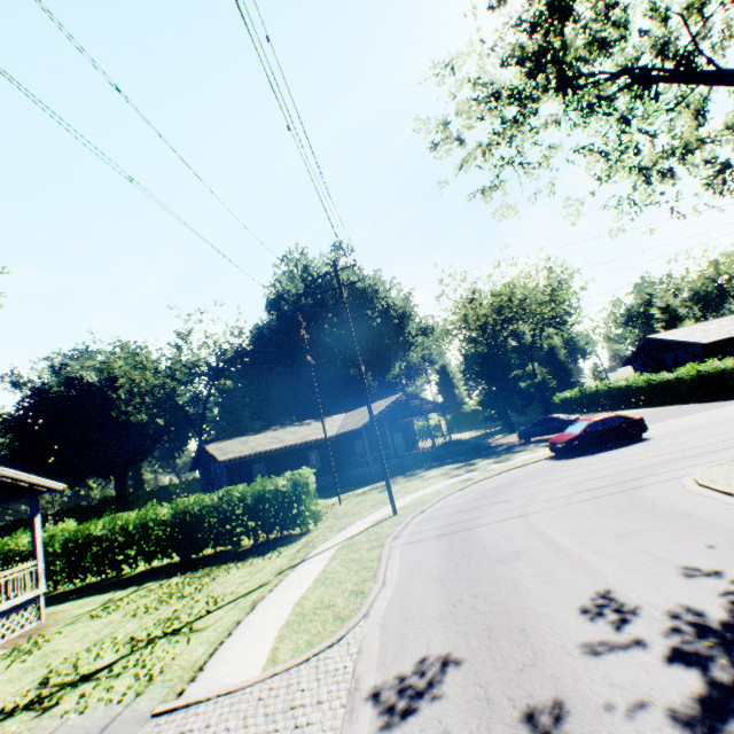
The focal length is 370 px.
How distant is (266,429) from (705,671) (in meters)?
34.8

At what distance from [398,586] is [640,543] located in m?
5.29

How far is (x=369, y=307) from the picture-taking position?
5409 centimetres

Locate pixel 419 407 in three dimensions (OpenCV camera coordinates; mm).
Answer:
(4985, 3890, 35062)

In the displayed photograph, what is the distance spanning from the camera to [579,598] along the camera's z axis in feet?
20.5

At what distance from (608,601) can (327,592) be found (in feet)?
19.6

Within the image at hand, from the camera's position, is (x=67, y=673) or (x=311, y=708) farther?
(x=67, y=673)

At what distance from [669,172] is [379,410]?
24.2 m

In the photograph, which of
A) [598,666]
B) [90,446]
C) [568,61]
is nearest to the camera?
[598,666]

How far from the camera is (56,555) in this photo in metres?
17.3

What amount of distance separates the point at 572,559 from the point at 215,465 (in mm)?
29355

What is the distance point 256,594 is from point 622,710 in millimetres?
9063

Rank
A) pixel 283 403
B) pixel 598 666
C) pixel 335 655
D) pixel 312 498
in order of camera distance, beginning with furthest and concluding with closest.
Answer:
pixel 283 403, pixel 312 498, pixel 335 655, pixel 598 666

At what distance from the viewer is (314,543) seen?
1405 centimetres

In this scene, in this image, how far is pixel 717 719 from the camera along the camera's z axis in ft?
11.9

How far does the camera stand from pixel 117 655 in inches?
337

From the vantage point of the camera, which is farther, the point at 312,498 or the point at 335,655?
the point at 312,498

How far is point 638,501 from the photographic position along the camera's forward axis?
10.2 m

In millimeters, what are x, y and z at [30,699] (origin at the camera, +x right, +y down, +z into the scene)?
(-6754, 6661, 7363)

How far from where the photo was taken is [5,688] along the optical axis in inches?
325

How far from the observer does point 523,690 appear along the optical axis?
14.9 ft

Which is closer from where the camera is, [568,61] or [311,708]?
[311,708]

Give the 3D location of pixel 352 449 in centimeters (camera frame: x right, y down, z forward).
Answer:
(-138, 792, 3544)
